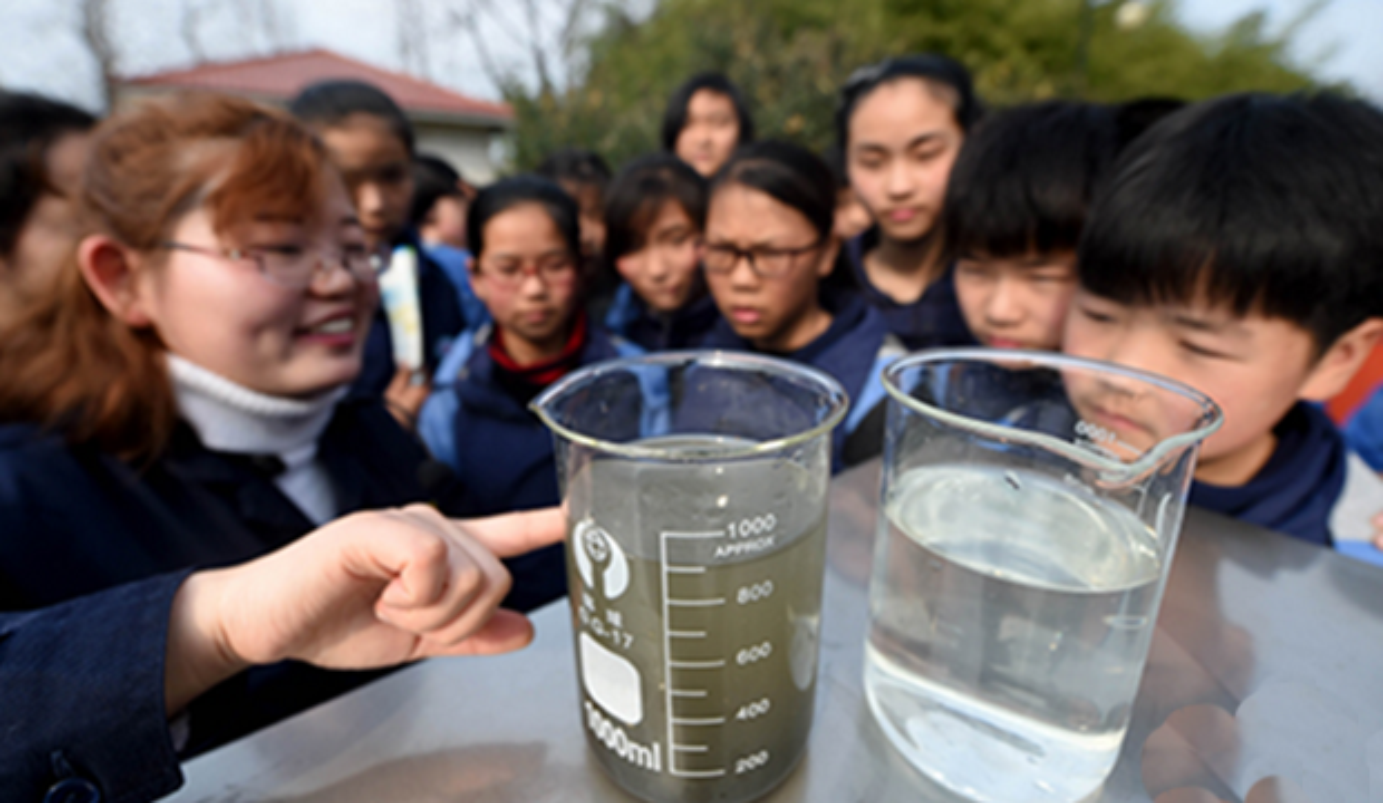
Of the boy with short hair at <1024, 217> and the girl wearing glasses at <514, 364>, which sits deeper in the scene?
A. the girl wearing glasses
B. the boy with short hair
A.
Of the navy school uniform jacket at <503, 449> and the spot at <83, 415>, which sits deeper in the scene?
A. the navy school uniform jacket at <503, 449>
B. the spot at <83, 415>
A.
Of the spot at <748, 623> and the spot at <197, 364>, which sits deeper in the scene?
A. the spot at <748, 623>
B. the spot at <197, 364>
B.
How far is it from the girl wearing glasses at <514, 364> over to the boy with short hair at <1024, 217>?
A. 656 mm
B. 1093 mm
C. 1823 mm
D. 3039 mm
A.
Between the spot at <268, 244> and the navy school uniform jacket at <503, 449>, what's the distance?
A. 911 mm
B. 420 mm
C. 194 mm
B.
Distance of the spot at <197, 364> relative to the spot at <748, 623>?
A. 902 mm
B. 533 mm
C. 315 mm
B.
